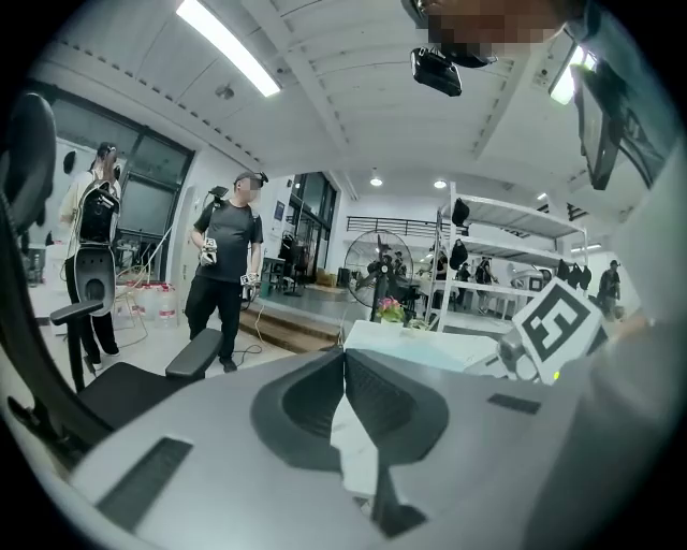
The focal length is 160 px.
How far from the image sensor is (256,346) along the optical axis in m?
1.604

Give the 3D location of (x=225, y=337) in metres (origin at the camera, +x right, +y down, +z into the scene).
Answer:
(-1.009, 0.573, 1.157)

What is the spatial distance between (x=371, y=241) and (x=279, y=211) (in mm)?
2975

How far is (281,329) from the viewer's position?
1.990 meters

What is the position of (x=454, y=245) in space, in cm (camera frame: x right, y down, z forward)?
(100.0, -23.3, 128.3)

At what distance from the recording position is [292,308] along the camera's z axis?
2514 mm

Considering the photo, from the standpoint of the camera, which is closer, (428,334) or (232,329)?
(428,334)

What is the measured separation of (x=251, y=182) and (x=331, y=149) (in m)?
1.813

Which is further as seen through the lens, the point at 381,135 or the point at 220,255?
the point at 381,135

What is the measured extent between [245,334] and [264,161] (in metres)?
3.104

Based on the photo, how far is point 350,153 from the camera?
7.250ft

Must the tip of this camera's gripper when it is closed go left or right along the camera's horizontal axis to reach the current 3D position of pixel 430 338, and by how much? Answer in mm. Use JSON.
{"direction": "right", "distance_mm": 364}

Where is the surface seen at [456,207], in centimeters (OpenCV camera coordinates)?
(105.4, -59.1, 127.3)

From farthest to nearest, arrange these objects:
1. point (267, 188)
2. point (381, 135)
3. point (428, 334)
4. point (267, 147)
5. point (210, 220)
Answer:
point (267, 188) > point (267, 147) > point (381, 135) > point (210, 220) > point (428, 334)

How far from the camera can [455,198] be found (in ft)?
4.321

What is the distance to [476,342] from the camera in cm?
57.3

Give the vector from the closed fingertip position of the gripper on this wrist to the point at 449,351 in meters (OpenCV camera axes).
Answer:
(0.369, 0.234, 0.373)

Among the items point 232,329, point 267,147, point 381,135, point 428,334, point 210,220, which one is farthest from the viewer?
point 267,147

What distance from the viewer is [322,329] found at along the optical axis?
2.031 m

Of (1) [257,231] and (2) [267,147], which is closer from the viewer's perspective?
(1) [257,231]

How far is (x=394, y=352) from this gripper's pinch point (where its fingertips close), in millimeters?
435

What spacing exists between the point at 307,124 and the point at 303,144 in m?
0.458

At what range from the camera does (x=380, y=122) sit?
160.9cm

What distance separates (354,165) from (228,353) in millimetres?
2865

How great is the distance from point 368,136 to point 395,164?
1.846 feet

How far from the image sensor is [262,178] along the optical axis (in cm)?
115.9

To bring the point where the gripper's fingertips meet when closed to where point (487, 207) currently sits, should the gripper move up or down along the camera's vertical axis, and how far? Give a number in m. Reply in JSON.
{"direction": "up", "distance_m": 0.719}
